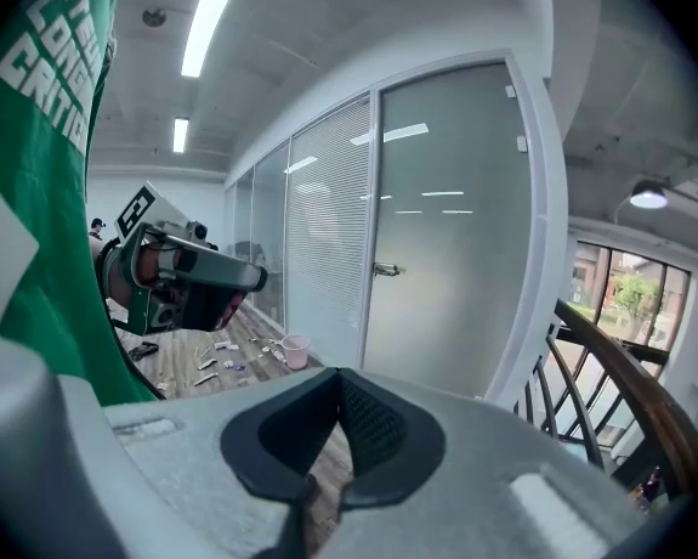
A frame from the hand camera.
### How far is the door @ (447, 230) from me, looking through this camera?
around 0.91 metres

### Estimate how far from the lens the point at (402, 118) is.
around 0.94 metres

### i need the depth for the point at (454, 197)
around 0.85 metres

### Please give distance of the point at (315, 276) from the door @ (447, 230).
around 1.14 metres

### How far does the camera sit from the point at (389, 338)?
around 1.22 metres

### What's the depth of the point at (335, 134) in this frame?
around 1.29 metres

